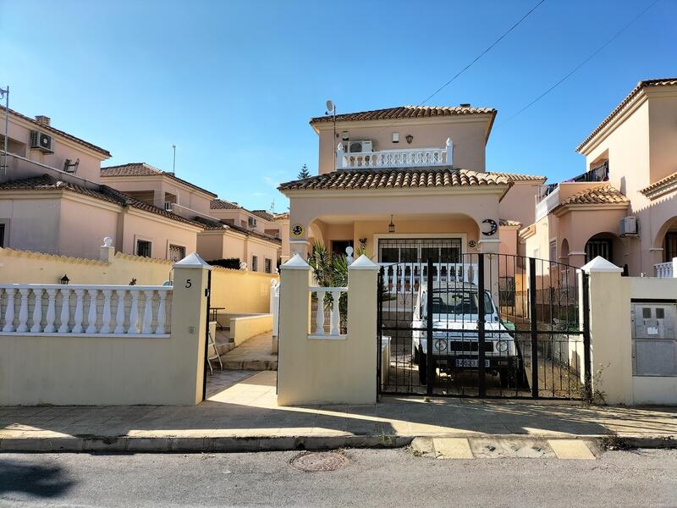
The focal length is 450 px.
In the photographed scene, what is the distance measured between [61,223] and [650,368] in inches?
625

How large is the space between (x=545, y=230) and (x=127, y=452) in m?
16.2

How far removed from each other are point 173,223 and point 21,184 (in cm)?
595

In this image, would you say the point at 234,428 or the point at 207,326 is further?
the point at 207,326

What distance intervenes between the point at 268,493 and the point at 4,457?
314 centimetres

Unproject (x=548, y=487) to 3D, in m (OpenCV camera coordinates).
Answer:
(1.87, 2.07, 4.01)

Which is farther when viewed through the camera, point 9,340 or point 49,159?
point 49,159

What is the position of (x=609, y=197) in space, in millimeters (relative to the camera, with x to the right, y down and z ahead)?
(8578, -1780, 14258)

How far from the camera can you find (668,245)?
13523 millimetres

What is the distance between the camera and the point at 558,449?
4859 millimetres

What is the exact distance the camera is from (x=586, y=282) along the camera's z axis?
21.8 ft

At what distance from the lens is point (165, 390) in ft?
21.1

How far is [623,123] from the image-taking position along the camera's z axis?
14.6m

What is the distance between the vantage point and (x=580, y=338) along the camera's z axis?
6812 millimetres

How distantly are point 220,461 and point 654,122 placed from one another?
14.3 meters

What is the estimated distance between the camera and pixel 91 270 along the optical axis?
39.7 feet

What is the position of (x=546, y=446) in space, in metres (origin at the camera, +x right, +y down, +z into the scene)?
(2.28, 2.11, 4.94)

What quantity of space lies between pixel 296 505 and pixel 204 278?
3.76 meters

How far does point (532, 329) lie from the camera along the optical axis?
21.6ft

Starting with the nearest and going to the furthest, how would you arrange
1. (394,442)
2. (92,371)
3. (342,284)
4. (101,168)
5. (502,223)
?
(394,442), (92,371), (342,284), (502,223), (101,168)

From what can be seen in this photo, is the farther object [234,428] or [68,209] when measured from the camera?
[68,209]

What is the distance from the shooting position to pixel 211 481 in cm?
424

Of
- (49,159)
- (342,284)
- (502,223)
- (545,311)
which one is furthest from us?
(502,223)
